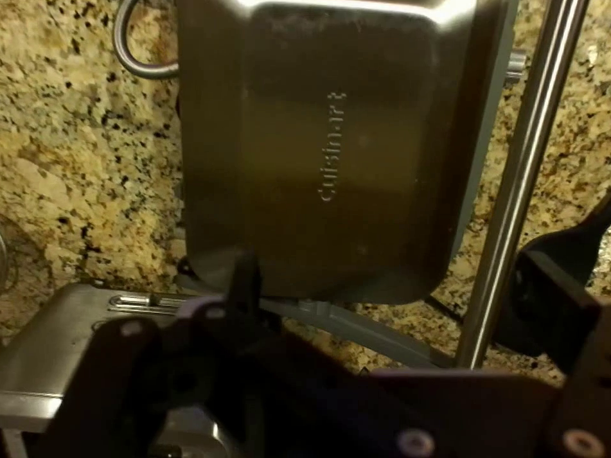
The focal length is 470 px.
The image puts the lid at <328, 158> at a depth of 0.333 m.
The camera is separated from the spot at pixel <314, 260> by 0.373 m.
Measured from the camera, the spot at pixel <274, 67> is 0.309 m away.
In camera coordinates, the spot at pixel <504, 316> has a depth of 0.544 m.
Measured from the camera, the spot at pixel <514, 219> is 0.286 m away.
